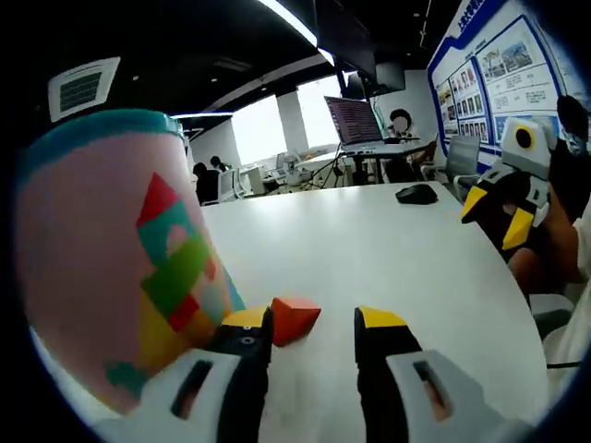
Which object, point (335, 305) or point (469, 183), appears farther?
point (469, 183)

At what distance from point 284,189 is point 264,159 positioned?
1.334 m

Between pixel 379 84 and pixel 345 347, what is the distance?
1.611 m

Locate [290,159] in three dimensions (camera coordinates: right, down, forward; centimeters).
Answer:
(-43.1, -150.6, 434.6)

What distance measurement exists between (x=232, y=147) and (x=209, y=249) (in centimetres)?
596.1

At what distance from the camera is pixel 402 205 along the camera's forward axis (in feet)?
1.301

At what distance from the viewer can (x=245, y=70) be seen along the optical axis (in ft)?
9.157

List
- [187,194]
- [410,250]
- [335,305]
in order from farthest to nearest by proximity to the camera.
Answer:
[410,250] > [335,305] > [187,194]

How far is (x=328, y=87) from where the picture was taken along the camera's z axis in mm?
3774

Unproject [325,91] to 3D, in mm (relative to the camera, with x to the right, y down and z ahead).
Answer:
(396, -3145, 3842)

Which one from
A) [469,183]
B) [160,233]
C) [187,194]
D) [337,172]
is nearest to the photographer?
[160,233]

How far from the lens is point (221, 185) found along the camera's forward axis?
234.8 centimetres

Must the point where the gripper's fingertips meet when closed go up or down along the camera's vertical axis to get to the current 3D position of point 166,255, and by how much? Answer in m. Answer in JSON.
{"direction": "up", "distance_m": 0.036}

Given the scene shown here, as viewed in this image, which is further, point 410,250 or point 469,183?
point 469,183

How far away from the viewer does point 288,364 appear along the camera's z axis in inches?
5.25

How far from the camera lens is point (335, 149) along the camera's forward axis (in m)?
4.341

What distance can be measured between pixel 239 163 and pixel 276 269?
5694 millimetres

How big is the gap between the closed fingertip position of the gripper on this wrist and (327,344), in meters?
0.064

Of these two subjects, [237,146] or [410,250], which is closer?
[410,250]

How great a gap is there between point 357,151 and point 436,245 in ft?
1.653

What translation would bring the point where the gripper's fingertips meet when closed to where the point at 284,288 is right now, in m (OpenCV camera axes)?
(-0.028, 0.031, 0.109)

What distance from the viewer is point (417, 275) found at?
197 mm

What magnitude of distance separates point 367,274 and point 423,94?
458.5 centimetres

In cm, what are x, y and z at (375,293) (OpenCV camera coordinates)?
(7.2, 7.6, 19.1)

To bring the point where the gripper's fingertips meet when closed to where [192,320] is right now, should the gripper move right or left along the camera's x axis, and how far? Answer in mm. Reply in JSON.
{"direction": "left", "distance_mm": 55}

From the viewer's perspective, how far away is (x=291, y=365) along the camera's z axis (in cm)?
13.1

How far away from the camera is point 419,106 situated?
307.9cm
